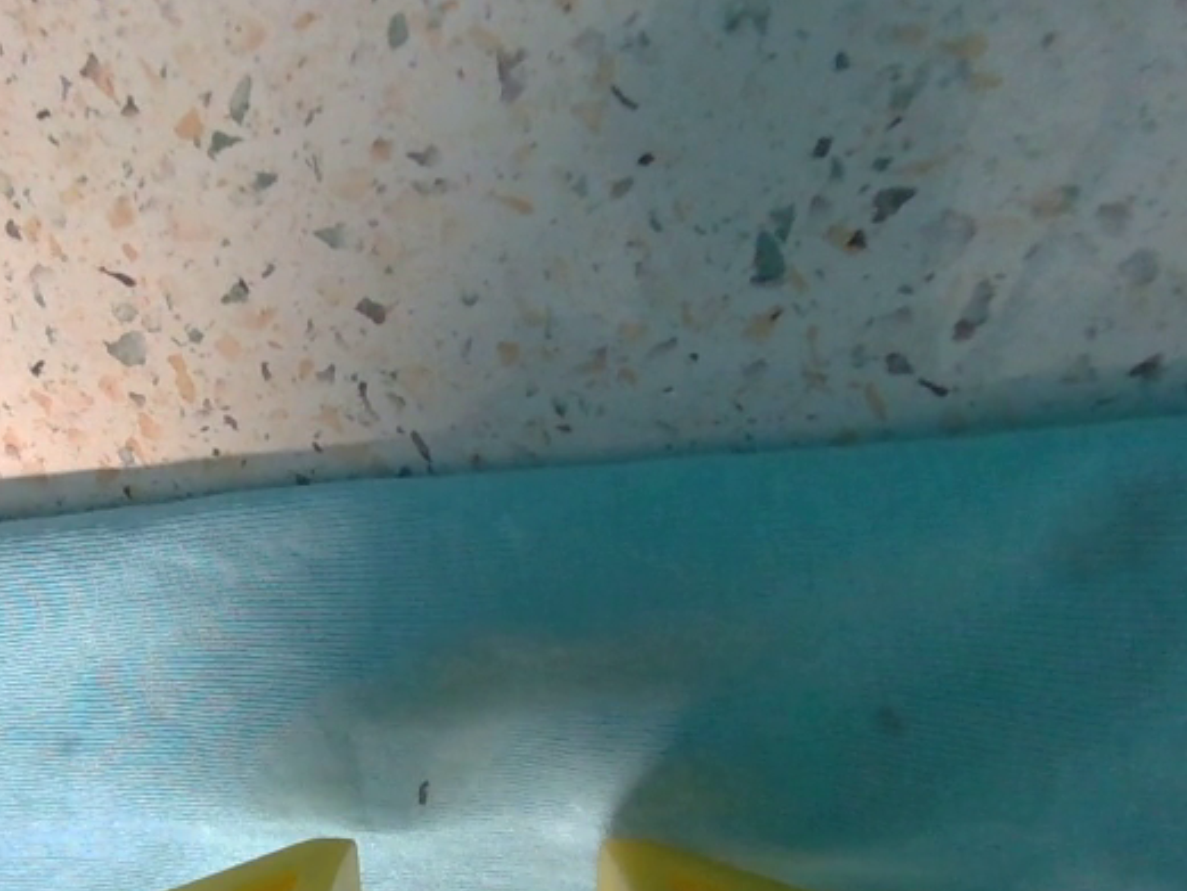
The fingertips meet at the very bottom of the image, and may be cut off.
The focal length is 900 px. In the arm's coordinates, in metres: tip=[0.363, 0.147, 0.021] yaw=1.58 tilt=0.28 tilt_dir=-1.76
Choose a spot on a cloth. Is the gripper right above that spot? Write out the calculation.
Cloth: pixel (415, 657)
Spot straight below the gripper: (498, 823)
Offset right in the image: about -0.008 m
Offset up in the image: about 0.023 m
Image right, in the arm's axes = (cos(yaw), sin(yaw)) = (cos(1.58), sin(1.58)) = (-0.009, 1.000)
Image up, in the arm's axes = (-sin(yaw), cos(yaw)) = (-1.000, -0.009)
Move = offset right * image right + offset up * image up = -0.008 * (-0.009, 1.000) + 0.023 * (-1.000, -0.009) = (-0.023, -0.008) m
New position = tip + move = (0.363, 0.147) + (-0.023, -0.008) = (0.340, 0.139) m
Distance to move = sqrt((-0.023)^2 + (-0.008)^2) = 0.024 m
Lined up (within 0.02 m)? 0.024 >= 0.02, so no
